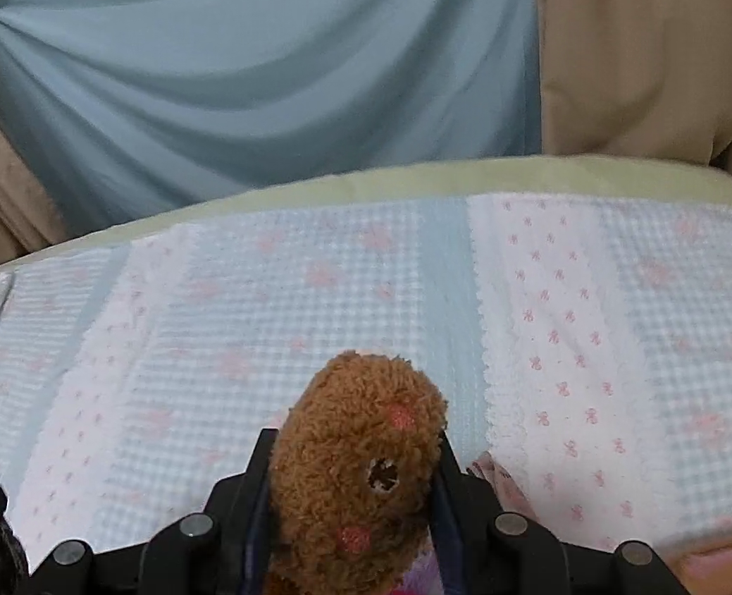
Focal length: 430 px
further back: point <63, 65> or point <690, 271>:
point <63, 65>
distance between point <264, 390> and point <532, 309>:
30.2 cm
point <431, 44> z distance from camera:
71.5 cm
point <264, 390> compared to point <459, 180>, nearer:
point <264, 390>
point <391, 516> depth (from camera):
8.6 cm
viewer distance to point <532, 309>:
44.8 cm
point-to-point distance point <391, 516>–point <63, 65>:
109.8 cm
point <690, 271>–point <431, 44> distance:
59.2 cm
